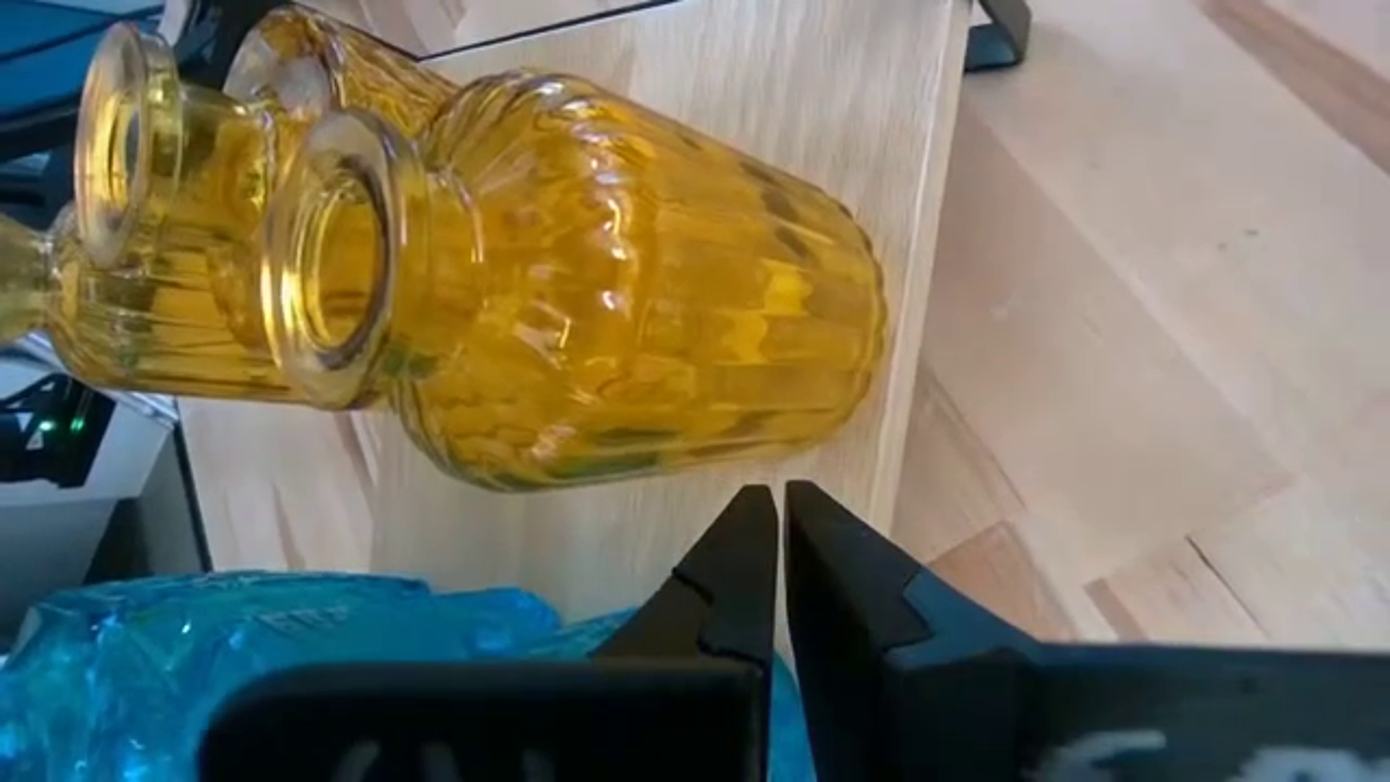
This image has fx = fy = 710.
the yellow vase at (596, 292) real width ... 2 inches.
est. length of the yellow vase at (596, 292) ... 4 inches.
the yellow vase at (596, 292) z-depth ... 3 inches.
